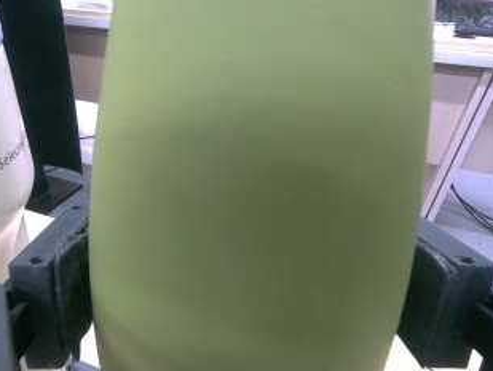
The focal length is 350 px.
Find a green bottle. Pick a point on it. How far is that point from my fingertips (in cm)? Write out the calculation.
Where the fingertips would meet: pixel (227, 212), depth ≈ 11.2 cm
Green bottle: pixel (262, 183), depth ≈ 5.5 cm
Ahead = object depth − fingertip depth = 5.5 − 11.2 = -5.7 cm
Right of the fingertips ≈ 0.1 cm
Down from the fingertips ≈ -0.8 cm
Straight-line distance = √(ahead² + right² + down²) = √((-5.7)² + 0.1² + (-0.8)²) = 5.8 cm
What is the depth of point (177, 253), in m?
0.061
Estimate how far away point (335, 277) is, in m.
0.060
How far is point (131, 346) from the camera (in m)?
0.070
